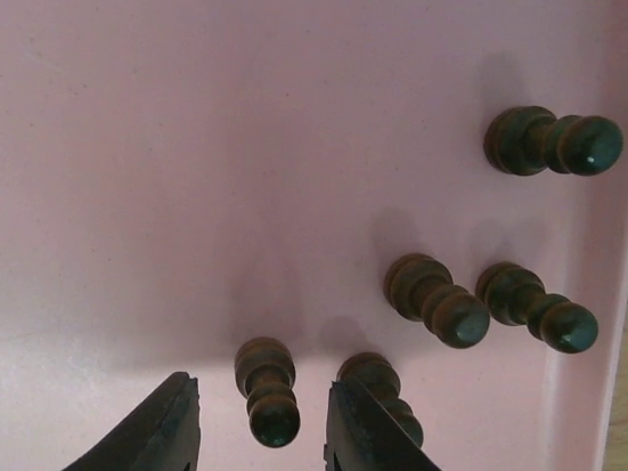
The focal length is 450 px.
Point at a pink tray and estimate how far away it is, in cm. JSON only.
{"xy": [163, 165], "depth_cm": 10.2}
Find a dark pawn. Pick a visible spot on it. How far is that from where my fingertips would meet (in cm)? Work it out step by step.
Where the fingertips would meet: pixel (268, 400), depth ≈ 9.5 cm
Dark pawn: pixel (515, 297), depth ≈ 10.6 cm
Ahead = object depth − fingertip depth = 10.6 − 9.5 = 1.1 cm
Right of the fingertips ≈ 5.9 cm
Down from the fingertips ≈ -2.1 cm
Distance = √(ahead² + right² + down²) = √(1.1² + 5.9² + (-2.1)²) = 6.4 cm
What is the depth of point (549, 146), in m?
0.090
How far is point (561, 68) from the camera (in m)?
0.106
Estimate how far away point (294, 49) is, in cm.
9.9
